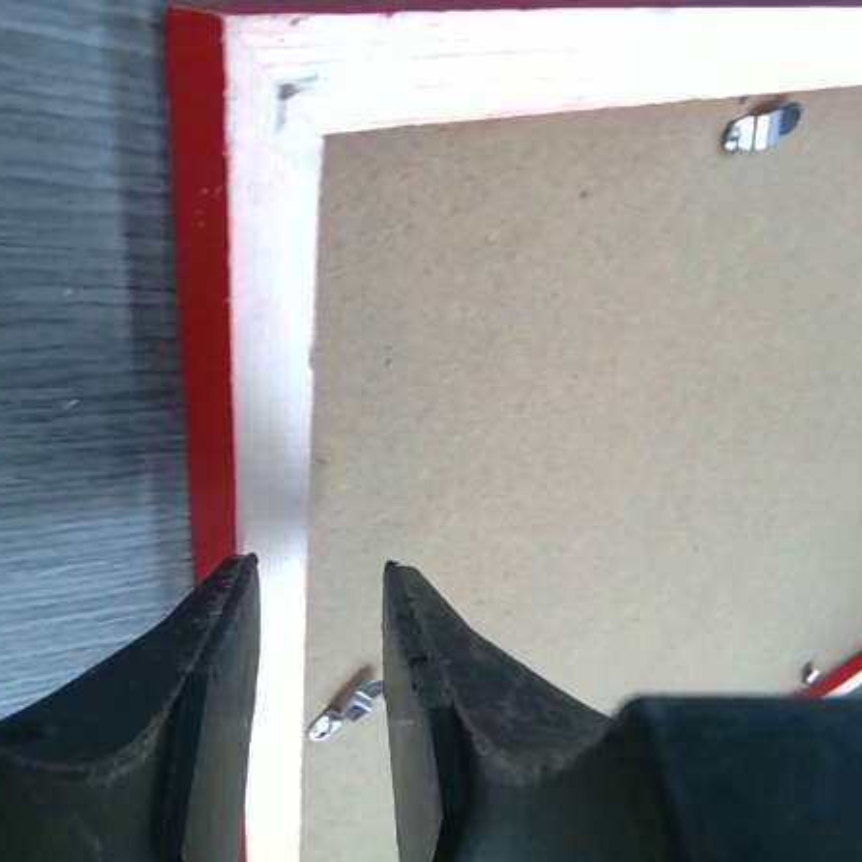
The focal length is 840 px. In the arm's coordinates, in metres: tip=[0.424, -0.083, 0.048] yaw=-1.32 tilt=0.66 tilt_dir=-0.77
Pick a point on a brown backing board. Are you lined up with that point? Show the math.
Brown backing board: at (681, 352)
Going straight down, the gripper lands at: (267, 523)
Gap right in the picture ~ 0.132 m
Gap up in the picture ~ 0.002 m
Picture right, in the arm's axes = (cos(yaw), sin(yaw)) = (cos(-1.32), sin(-1.32)) = (0.248, -0.969)
Picture up, in the arm's axes = (-sin(yaw), cos(yaw)) = (0.969, 0.248)
Move = gap right * picture right + gap up * picture up = 0.132 * (0.248, -0.969) + 0.002 * (0.969, 0.248) = (0.035, -0.127) m
Goal = tip + move = (0.424, -0.083) + (0.035, -0.127) = (0.459, -0.210) m
Length of the move = sqrt(0.035**2 + (-0.127)**2) = 0.132 m
Lined up (within 0.02 m)? 0.132 >= 0.02, so no
